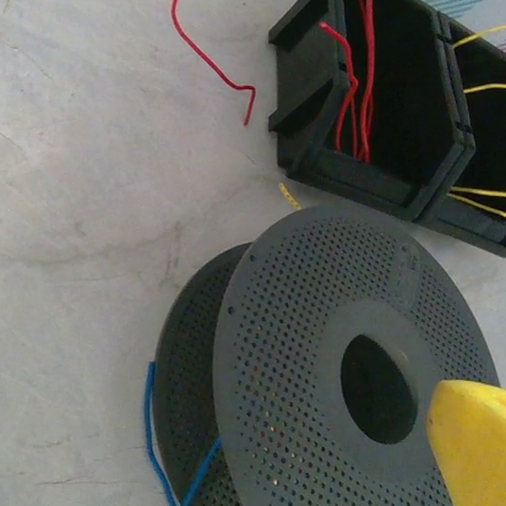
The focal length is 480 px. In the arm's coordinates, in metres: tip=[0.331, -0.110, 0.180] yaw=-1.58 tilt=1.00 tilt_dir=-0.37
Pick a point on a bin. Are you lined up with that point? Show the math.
Bin: at (386, 91)
Going straight down, the gripper lands at: (17, 438)
Error right in the image: about 0.265 m
Error up in the image: about 0.280 m
Image right, in the arm's axes = (cos(yaw), sin(yaw)) = (cos(-1.58), sin(-1.58)) = (-0.009, -1.000)
Image up, in the arm's axes = (-sin(yaw), cos(yaw)) = (1.000, -0.009)
Move = error right * image right + error up * image up = 0.265 * (-0.009, -1.000) + 0.280 * (1.000, -0.009) = (0.278, -0.268) m
Target = tip + move = (0.331, -0.110) + (0.278, -0.268) = (0.609, -0.378) m
Distance to move = sqrt(0.278^2 + (-0.268)^2) = 0.386 m
Lined up (within 0.02 m)? 0.386 >= 0.02, so no
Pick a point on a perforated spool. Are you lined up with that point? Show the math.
Perforated spool: at (337, 360)
Going straight down, the gripper lands at: (17, 438)
Error right in the image: about 0.135 m
Error up in the image: about 0.034 m
Image right, in the arm's axes = (cos(yaw), sin(yaw)) = (cos(-1.58), sin(-1.58)) = (-0.009, -1.000)
Image up, in the arm's axes = (-sin(yaw), cos(yaw)) = (1.000, -0.009)
Move = error right * image right + error up * image up = 0.135 * (-0.009, -1.000) + 0.034 * (1.000, -0.009) = (0.033, -0.135) m
Target = tip + move = (0.331, -0.110) + (0.033, -0.135) = (0.364, -0.245) m
Distance to move = sqrt(0.033^2 + (-0.135)^2) = 0.139 m
Lined up (within 0.02 m)? 0.139 >= 0.02, so no
